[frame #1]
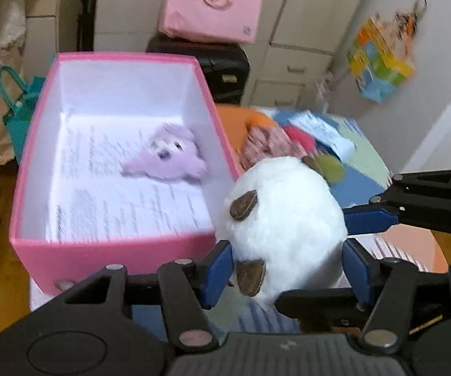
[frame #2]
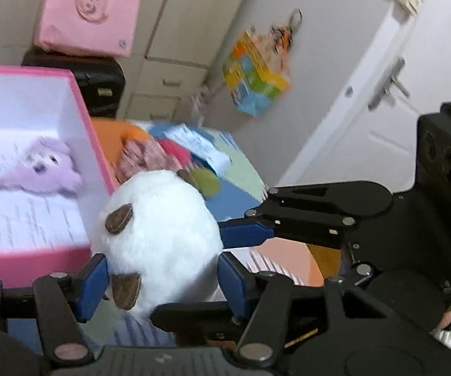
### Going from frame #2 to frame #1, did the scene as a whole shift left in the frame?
No.

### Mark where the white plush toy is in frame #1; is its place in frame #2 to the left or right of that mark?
Left.

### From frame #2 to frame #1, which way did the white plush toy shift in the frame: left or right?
Right.

